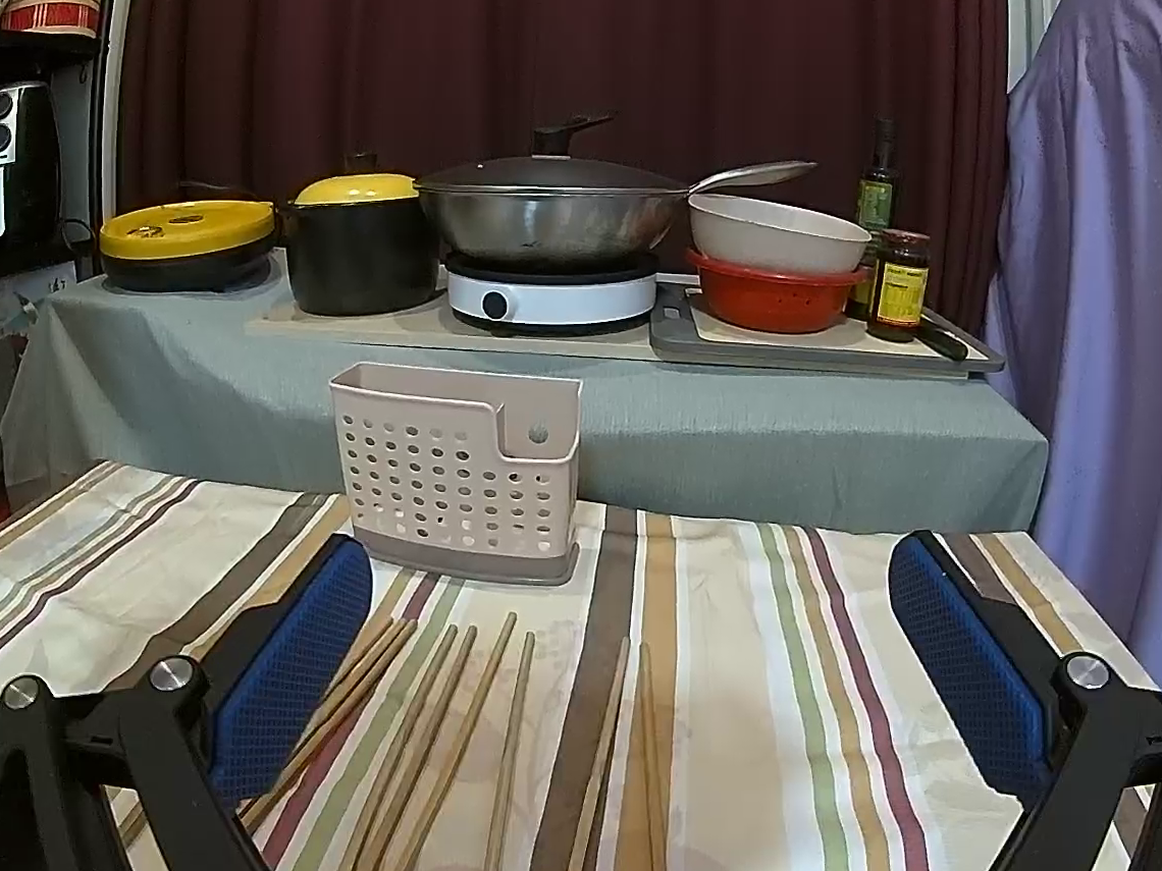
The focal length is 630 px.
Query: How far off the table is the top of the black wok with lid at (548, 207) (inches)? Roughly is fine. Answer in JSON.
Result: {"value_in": 12}
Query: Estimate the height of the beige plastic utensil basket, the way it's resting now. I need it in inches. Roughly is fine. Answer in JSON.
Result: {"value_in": 6}
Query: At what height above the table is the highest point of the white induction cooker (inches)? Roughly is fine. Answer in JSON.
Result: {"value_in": 7}
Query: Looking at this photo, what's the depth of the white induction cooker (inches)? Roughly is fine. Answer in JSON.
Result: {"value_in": 26}
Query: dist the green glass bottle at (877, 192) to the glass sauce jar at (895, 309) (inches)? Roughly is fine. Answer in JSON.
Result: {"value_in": 6}
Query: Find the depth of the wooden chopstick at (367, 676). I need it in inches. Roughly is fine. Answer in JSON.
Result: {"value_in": 13}
